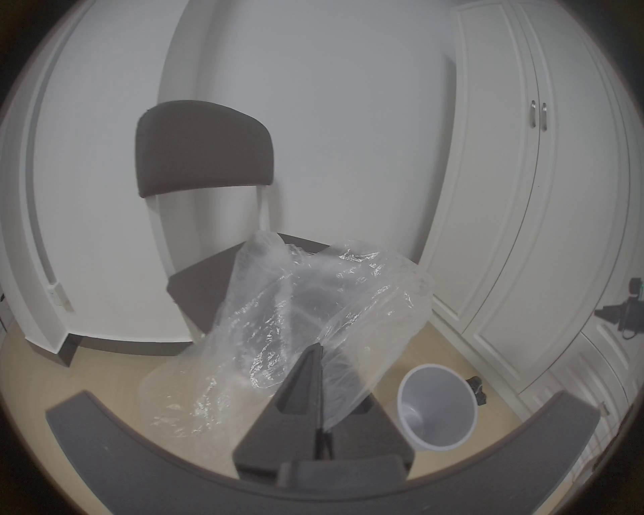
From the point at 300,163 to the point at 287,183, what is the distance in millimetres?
97

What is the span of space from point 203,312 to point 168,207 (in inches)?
20.65

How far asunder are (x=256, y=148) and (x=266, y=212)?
209 millimetres

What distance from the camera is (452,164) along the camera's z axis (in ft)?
2.010

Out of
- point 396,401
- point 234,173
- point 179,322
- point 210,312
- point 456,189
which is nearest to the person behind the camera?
point 210,312

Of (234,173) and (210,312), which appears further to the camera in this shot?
(234,173)

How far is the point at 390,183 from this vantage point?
812mm

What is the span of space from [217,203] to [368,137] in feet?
2.290

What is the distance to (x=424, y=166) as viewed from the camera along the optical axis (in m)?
0.819

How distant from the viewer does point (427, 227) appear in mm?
1047

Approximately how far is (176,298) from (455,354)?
1.065 m

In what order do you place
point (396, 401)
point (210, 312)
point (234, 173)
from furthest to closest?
point (234, 173) → point (396, 401) → point (210, 312)

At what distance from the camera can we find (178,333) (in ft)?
1.565

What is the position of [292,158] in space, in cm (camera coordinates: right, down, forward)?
(-11.4, -39.3, 61.9)

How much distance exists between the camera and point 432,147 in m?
0.772

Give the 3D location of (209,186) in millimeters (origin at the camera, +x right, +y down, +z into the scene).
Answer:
(-257, -165, 336)

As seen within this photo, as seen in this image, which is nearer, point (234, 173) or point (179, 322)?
point (234, 173)

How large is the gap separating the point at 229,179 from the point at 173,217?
0.348 m

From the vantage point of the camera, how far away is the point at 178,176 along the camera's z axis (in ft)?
0.852

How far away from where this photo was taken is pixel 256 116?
49.5 cm

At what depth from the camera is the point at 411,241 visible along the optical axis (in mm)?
1056

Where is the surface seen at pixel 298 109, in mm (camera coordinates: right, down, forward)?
(-87, -567, 530)
